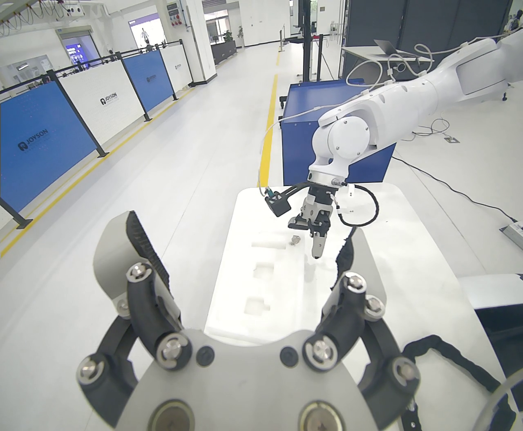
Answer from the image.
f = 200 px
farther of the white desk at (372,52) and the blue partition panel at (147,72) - The blue partition panel
